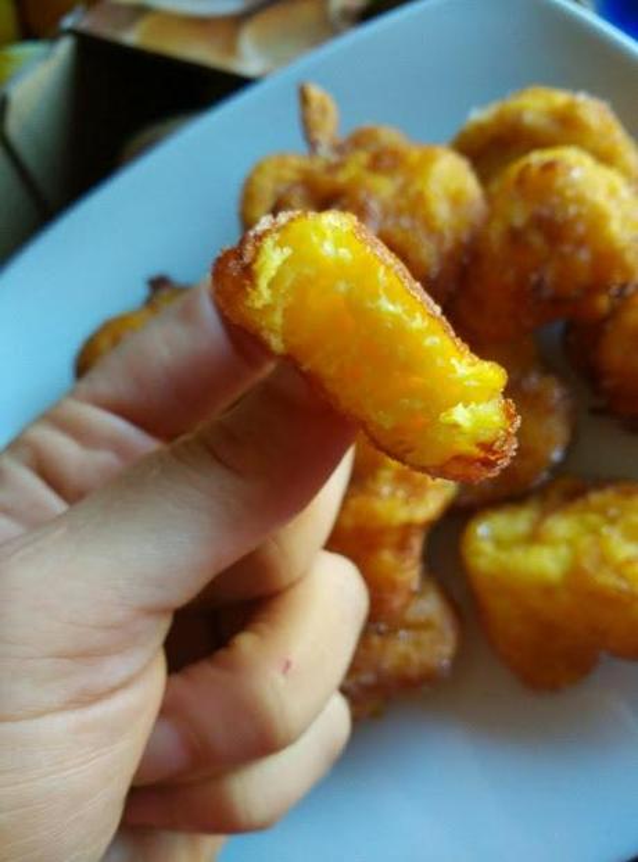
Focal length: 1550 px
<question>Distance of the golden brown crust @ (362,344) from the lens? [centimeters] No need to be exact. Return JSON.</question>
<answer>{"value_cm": 22}</answer>
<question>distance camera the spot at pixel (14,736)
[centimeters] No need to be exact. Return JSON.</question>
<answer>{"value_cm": 24}</answer>
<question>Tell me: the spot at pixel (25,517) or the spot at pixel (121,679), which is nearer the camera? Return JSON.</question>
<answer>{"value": "spot at pixel (121,679)"}</answer>
